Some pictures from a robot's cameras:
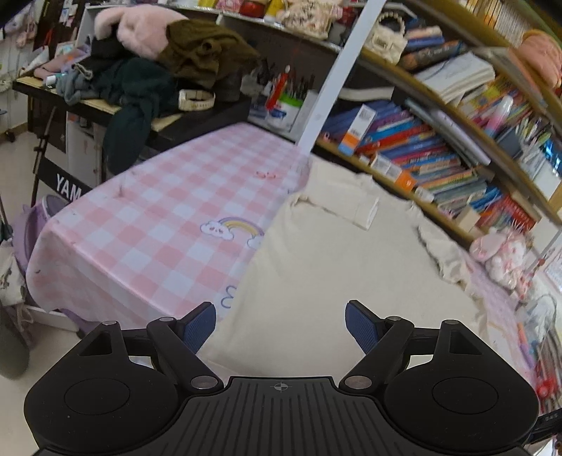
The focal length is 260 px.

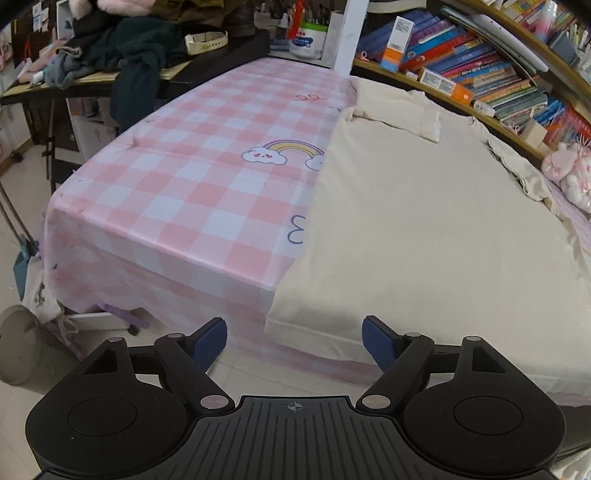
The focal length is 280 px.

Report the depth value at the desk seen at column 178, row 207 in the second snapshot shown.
Maybe 7.5 inches.

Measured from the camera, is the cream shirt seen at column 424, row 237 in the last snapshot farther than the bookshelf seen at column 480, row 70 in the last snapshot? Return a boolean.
False

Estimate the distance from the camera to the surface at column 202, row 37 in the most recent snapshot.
I'd estimate 15.6 inches.

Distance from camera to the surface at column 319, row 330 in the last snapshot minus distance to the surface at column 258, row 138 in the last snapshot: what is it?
Around -4.1 inches, I think.

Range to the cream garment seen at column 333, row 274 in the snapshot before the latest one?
The cream garment seen at column 333, row 274 in the snapshot before the latest one sits about 13.3 inches away.

